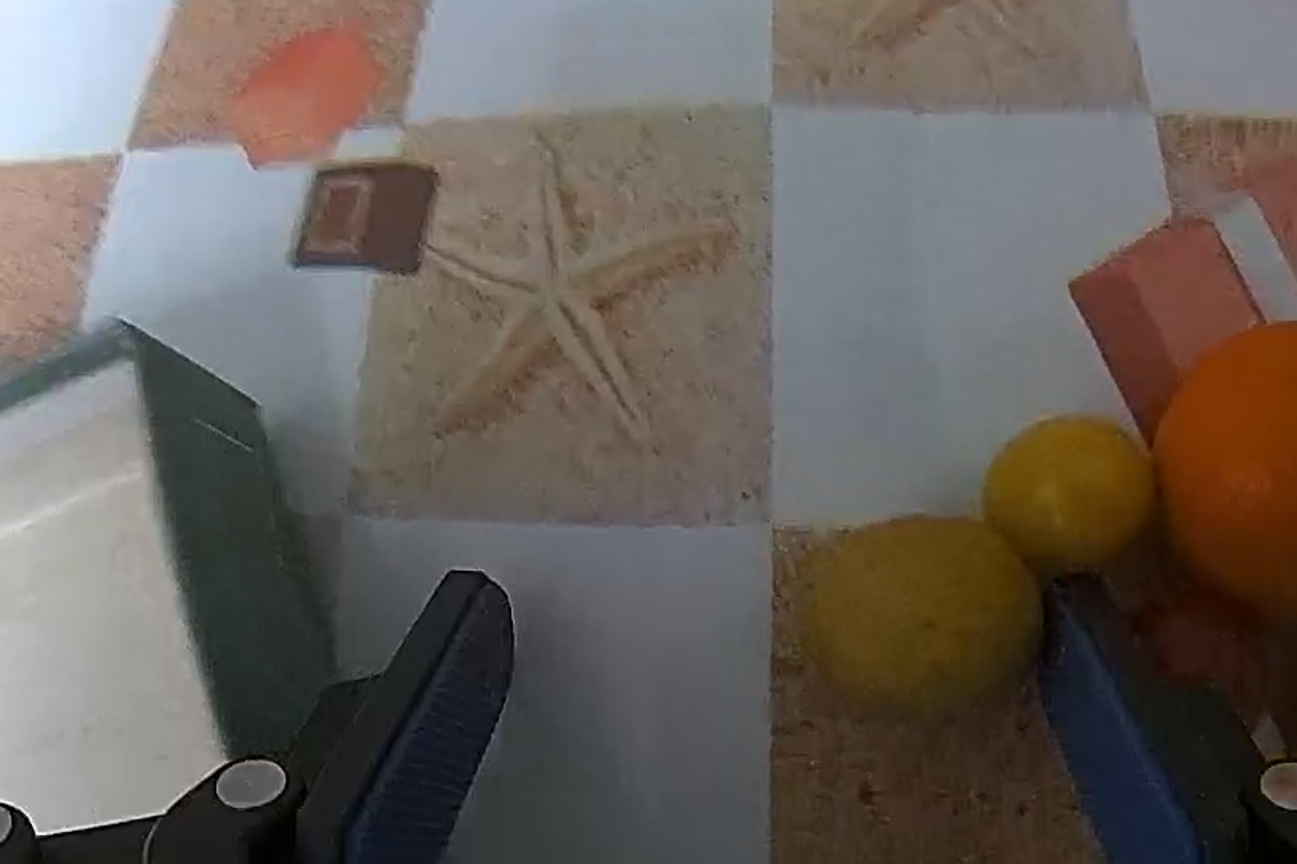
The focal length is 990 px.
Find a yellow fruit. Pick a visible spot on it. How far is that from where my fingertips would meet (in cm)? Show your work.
Where the fingertips would meet: at (766, 588), depth ≈ 13.1 cm
Yellow fruit: at (1065, 491), depth ≈ 11.4 cm
Ahead = object depth - fingertip depth = 11.4 - 13.1 = -1.7 cm
Right of the fingertips ≈ 3.6 cm
Down from the fingertips ≈ -1.6 cm
Straight-line distance = √(ahead² + right² + down²) = √((-1.7)² + 3.6² + (-1.6)²) = 4.3 cm
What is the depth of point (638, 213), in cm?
14.8
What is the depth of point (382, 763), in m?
0.079
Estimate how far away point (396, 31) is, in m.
0.164
